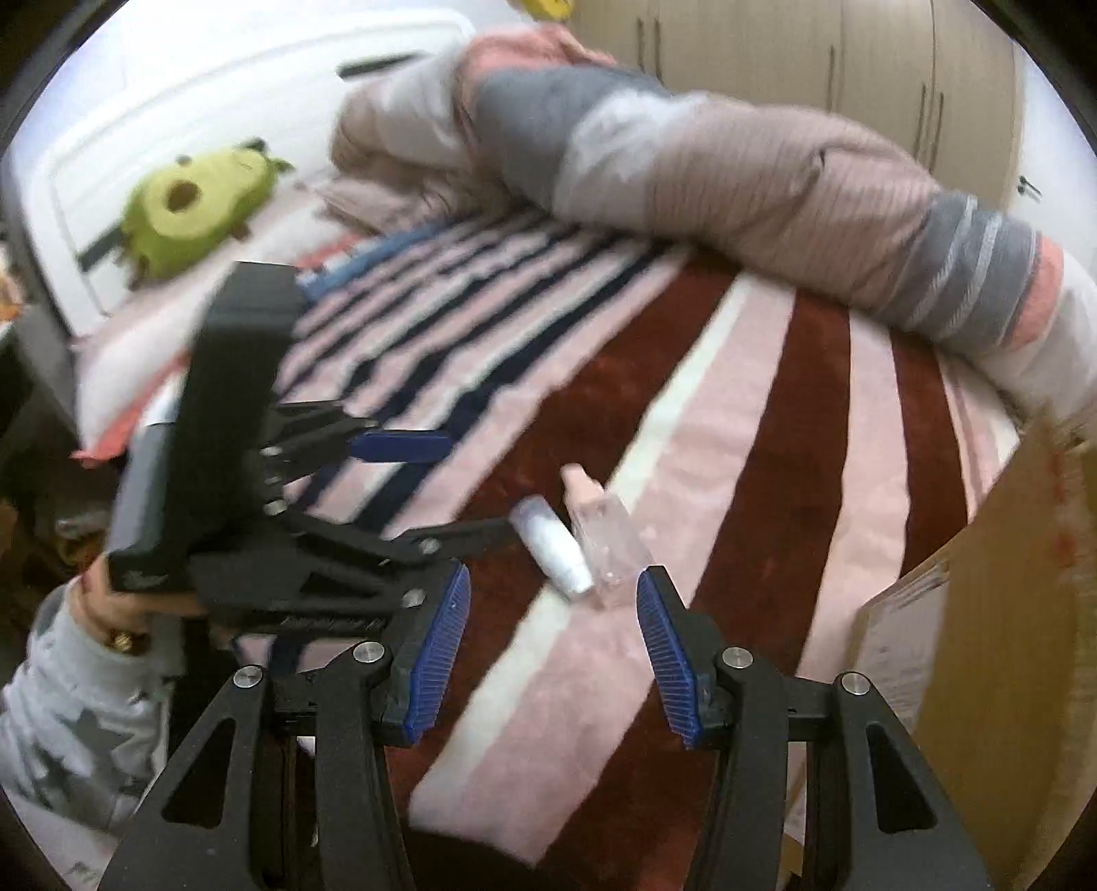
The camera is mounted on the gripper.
i wonder if the white tube is wider than 1 centimeter -> yes
